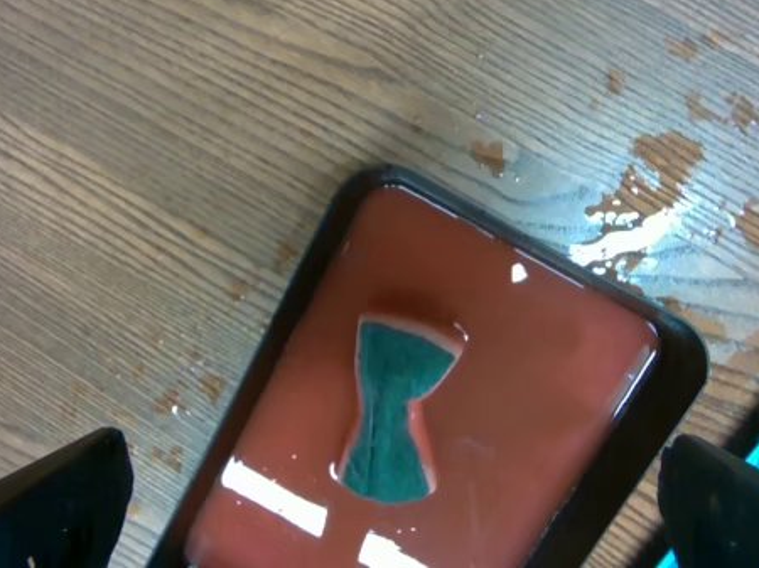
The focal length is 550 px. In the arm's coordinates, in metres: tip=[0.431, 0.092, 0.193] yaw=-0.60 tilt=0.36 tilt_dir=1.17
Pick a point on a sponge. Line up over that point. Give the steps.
Sponge: pixel (407, 349)
Going straight down, the gripper lands at: (423, 294)
Offset right in the picture ≈ -0.006 m
Offset up in the picture ≈ -0.023 m
Picture right, in the arm's axes = (cos(yaw), sin(yaw)) = (cos(-0.60), sin(-0.60)) = (0.825, -0.565)
Picture up, in the arm's axes = (-sin(yaw), cos(yaw)) = (0.565, 0.825)
Move = offset right × picture right + offset up × picture up = -0.006 × (0.825, -0.565) + (-0.023) × (0.565, 0.825) = (-0.018, -0.016) m
Target = tip + move = (0.431, 0.092) + (-0.018, -0.016) = (0.413, 0.076) m
Distance to move = √((-0.018)² + (-0.016)²) = 0.024 m
Lined up to begin with (within 0.02 m)? 0.024 ≥ 0.02, so no
